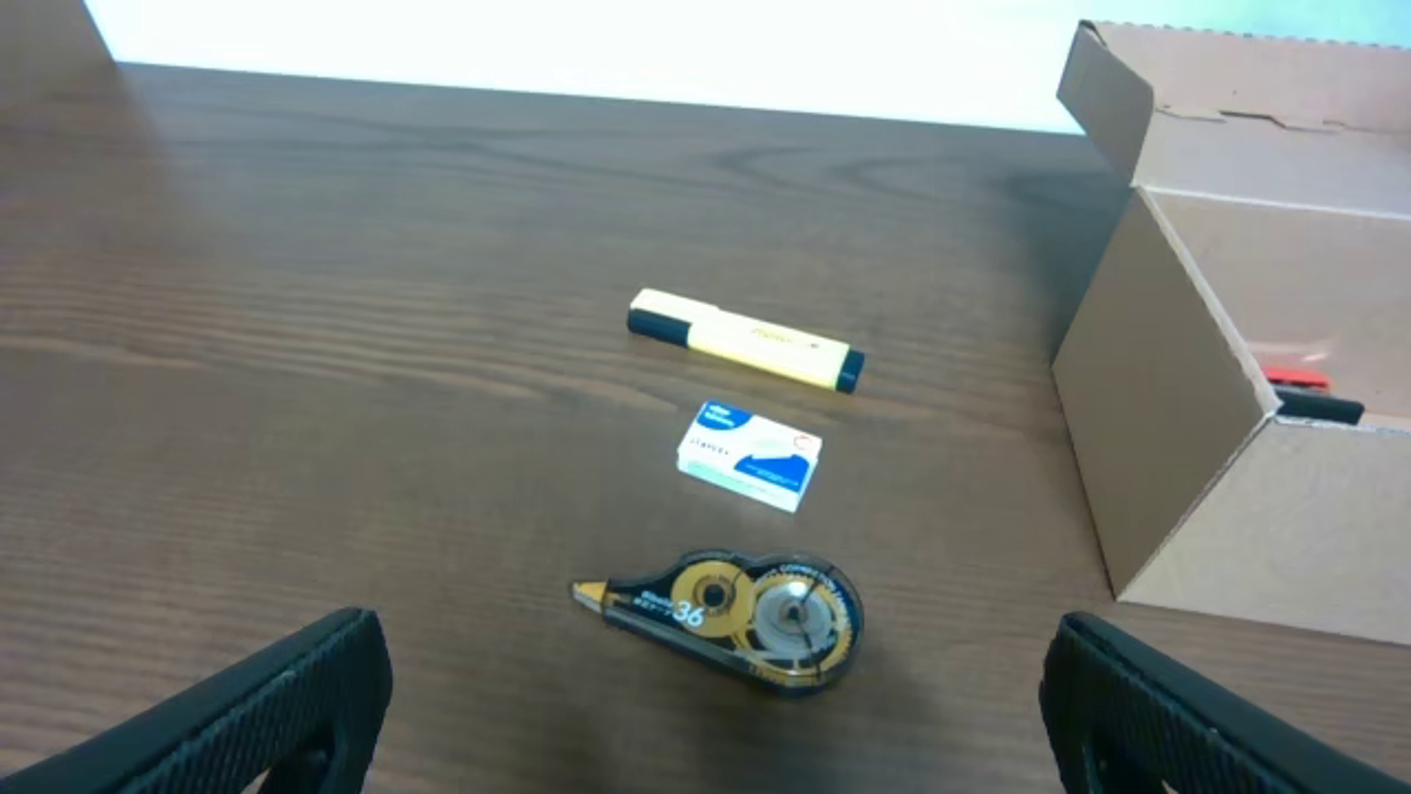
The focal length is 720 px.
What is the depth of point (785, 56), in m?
0.554
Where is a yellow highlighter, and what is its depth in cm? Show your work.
Location: (816, 360)
Opposite edges: (632, 307), (859, 372)
Size in the image = sqrt((859 - 632)^2 + (372 - 307)^2) = 236 px
True size ≈ 11.4 cm
Depth = focal length * true size / size in the image = 720 * 11.4 / 236 = 34.8 cm
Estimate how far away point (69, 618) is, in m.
0.240
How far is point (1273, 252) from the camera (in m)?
0.297
